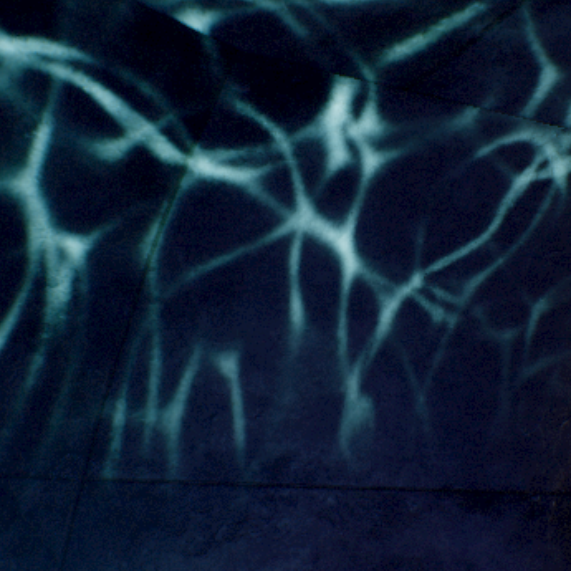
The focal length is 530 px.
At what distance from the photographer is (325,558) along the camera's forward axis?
3.07 metres

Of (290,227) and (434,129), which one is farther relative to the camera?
(290,227)

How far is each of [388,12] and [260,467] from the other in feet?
8.01

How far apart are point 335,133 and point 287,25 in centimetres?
62

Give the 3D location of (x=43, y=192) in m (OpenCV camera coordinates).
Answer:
(-1.06, -0.42, 2.66)

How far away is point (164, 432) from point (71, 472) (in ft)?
1.54

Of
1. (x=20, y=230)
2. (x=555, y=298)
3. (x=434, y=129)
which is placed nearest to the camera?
(x=434, y=129)

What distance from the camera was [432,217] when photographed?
9.31 feet

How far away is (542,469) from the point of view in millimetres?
3284

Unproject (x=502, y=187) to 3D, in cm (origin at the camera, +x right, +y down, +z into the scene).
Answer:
(118, -53, 271)

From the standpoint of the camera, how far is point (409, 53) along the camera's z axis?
6.74 ft

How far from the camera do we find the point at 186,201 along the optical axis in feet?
9.11

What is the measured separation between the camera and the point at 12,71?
2.35m

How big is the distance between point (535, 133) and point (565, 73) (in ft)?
1.53

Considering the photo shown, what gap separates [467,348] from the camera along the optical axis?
3178 millimetres

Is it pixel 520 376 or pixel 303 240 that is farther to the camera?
pixel 520 376

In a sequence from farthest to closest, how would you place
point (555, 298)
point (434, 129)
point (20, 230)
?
point (555, 298) → point (20, 230) → point (434, 129)

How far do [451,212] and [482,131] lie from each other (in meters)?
0.49

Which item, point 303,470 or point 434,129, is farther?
point 303,470

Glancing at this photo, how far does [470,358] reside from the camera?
319 cm

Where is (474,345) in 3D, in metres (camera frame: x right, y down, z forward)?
(1.20, 0.38, 3.17)

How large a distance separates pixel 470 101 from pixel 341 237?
1.00 m

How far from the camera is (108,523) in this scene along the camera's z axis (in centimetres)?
297
